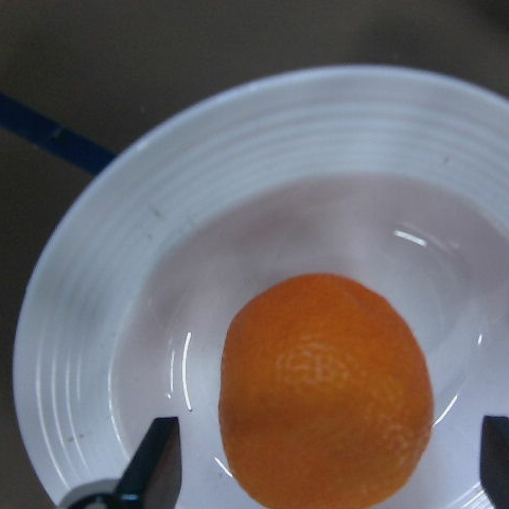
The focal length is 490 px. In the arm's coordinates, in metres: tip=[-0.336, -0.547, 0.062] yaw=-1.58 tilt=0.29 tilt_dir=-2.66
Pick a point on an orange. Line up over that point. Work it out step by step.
Orange: at (325, 407)
Spot straight below the gripper: (325, 432)
Offset right in the image ≈ 0.000 m
Offset up in the image ≈ 0.009 m
Image right, in the arm's axes = (cos(yaw), sin(yaw)) = (cos(-1.58), sin(-1.58)) = (-0.009, -1.000)
Image up, in the arm's axes = (-sin(yaw), cos(yaw)) = (1.000, -0.009)
Move = offset right × image right + offset up × image up = 0.000 × (-0.009, -1.000) + 0.009 × (1.000, -0.009) = (0.009, 0.000) m
Target = tip + move = (-0.336, -0.547) + (0.009, 0.000) = (-0.327, -0.547) m
Length of the move = √(0.009² + 0.000²) = 0.009 m
Already lined up (within 0.02 m)? 0.009 < 0.02, so yes
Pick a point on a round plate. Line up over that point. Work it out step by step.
Round plate: at (405, 180)
Spot straight below the gripper: (325, 432)
Offset right in the image ≈ 0.039 m
Offset up in the image ≈ 0.072 m
Image right, in the arm's axes = (cos(yaw), sin(yaw)) = (cos(-1.58), sin(-1.58)) = (-0.009, -1.000)
Image up, in the arm's axes = (-sin(yaw), cos(yaw)) = (1.000, -0.009)
Move = offset right × image right + offset up × image up = 0.039 × (-0.009, -1.000) + 0.072 × (1.000, -0.009) = (0.072, -0.040) m
Target = tip + move = (-0.336, -0.547) + (0.072, -0.040) = (-0.264, -0.587) m
Length of the move = √(0.072² + (-0.040)²) = 0.082 m
Already lined up (within 0.02 m)? 0.082 ≥ 0.02, so no
